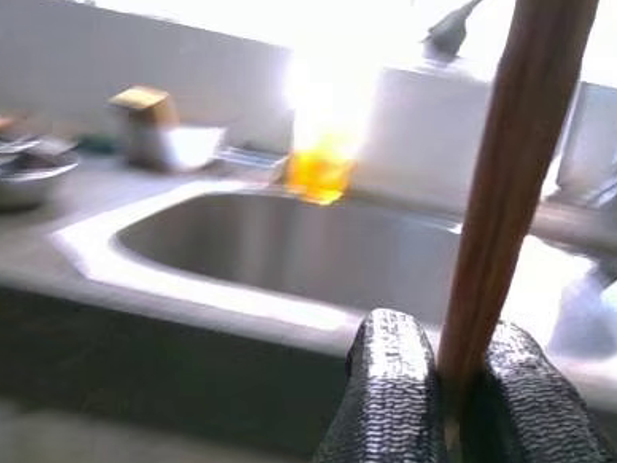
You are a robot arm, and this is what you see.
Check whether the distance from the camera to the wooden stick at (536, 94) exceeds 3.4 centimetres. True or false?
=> True
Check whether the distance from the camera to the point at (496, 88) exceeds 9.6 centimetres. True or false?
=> False
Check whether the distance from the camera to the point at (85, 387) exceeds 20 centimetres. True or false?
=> True
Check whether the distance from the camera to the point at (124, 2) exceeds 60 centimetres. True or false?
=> True
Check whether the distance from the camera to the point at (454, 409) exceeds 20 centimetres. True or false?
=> False
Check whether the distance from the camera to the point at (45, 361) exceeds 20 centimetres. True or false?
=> True
